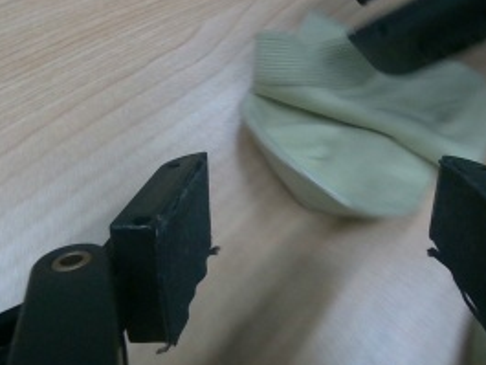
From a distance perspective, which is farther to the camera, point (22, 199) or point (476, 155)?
point (476, 155)

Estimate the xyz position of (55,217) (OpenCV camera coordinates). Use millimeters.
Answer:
(-55, 10, 125)

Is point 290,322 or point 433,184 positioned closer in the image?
point 290,322

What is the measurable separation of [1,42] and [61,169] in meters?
0.056

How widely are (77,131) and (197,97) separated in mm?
41

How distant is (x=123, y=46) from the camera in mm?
154

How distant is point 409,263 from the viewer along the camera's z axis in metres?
0.131

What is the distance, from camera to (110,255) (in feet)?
0.234

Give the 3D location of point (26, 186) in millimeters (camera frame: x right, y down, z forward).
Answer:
(-65, 1, 128)

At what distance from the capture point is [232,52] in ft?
0.522

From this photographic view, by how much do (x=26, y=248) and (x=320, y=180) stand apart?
0.092m

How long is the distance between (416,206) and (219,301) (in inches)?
3.06

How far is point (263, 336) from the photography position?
0.384 feet

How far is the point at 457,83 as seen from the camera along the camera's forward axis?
6.59 inches

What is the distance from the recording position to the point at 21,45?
5.85 inches

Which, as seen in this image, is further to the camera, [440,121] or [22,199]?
[440,121]

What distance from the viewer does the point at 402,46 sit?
11.2 cm

